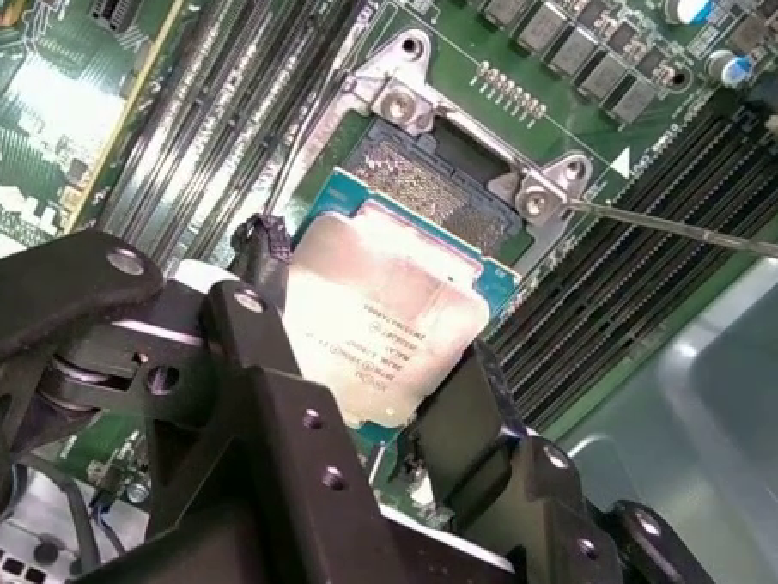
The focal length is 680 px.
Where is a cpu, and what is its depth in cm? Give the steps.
Location: (385, 320)
Opposite edges: (291, 261), (453, 361)
Apparent size = √((453 - 291)² + (361 - 261)²) = 190 px
Actual size ≈ 4.3 cm
Distance = focal length × actual size / apparent size = 680 × 4.3 / 190 = 15.4 cm
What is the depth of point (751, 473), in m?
0.170
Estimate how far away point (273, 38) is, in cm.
17.3
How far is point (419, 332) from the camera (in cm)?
14.9
